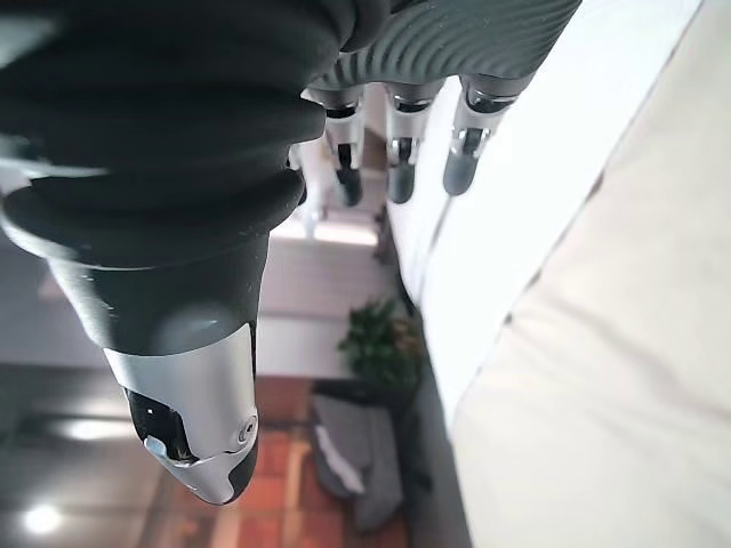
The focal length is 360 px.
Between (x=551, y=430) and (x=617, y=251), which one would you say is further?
(x=551, y=430)

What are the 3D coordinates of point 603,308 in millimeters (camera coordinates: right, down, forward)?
(311, 23, 438)

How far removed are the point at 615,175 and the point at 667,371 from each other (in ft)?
0.763

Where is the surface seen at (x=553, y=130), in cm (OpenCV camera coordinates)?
(30.6, -23.9, 53.7)

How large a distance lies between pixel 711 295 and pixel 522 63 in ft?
1.222

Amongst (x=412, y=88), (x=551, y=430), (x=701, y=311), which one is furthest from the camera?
(x=551, y=430)

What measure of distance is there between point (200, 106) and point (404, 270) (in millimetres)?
1163

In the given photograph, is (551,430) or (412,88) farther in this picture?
(551,430)

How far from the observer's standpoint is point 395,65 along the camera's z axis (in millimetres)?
95

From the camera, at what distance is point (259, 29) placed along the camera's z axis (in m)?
0.044

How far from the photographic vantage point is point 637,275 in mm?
398

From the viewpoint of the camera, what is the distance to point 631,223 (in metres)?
0.408

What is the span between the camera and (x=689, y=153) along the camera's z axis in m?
0.350

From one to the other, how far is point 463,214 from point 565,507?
56.9cm

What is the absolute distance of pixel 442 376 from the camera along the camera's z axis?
0.889 metres

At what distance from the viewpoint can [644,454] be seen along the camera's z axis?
0.383 meters

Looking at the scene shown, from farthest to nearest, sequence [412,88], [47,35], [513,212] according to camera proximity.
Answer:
[513,212] > [412,88] > [47,35]

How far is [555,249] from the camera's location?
0.521 m

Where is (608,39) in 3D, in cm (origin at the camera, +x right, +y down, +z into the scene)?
(32.7, -31.7, 44.8)

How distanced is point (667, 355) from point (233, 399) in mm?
454

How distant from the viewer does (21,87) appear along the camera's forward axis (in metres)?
0.039

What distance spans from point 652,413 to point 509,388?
0.815 feet

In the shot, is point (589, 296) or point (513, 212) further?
point (513, 212)
